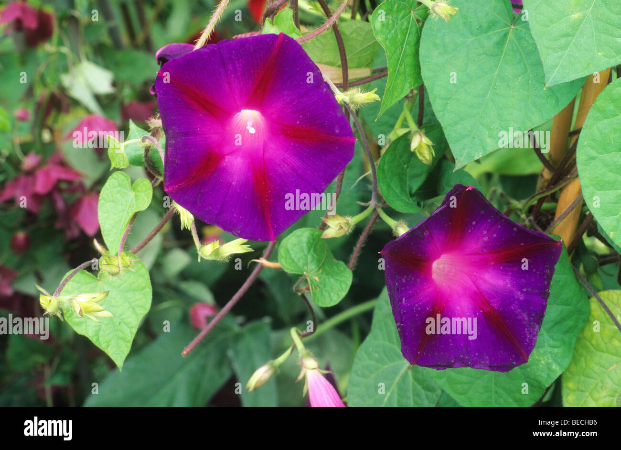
> So how far away from us is the pentagonal flower shape at <250, 132> in this picture (centimeters)?
26.6 cm
> For this image, determine the depth of the green flower bud at <223, 250>. (Unit: centimeters)
27.2 cm
> how far between the large green leaf at <538, 361> and the green flower bud at <223, 250>
(Unit: centimeters)
12.8 cm
> How far are the twining vine stem at <230, 301> and the green heart-shaped leaf at <115, 302> from each other (centimeters)?
4.3 cm
> Which is the far one, the twining vine stem at <230, 301> or the surface at <226, 219>?
The twining vine stem at <230, 301>
> what is distance of the surface at <265, 158> to the camera
(Unit: centimeters)
26.6 cm
